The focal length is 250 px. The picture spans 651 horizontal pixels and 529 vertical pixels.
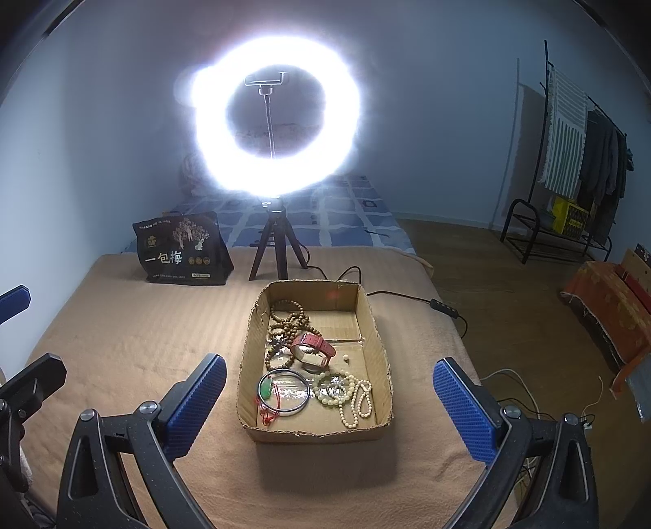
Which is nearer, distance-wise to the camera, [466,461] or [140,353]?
[466,461]

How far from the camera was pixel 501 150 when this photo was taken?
1.391 m

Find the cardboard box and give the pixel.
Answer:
[317,431]

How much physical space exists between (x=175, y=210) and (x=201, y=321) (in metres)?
0.854

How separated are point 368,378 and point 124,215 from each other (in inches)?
38.03

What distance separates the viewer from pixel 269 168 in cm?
37.7

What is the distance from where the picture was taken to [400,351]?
1.275ft

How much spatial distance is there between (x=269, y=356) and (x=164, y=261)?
0.366 m

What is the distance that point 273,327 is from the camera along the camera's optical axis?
0.410m

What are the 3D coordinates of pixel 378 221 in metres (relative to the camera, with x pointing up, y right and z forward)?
(0.221, 0.185, 0.876)

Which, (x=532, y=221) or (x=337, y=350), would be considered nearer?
(x=337, y=350)

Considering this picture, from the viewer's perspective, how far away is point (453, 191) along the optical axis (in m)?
1.648

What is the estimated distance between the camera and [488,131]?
131.9cm

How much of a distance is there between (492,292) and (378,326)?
1.017 m

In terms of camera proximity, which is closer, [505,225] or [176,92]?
[176,92]

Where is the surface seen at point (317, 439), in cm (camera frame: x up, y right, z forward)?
(-16.6, -1.1, 22.9)

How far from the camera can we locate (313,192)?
1123mm

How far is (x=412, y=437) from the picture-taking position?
0.270 metres
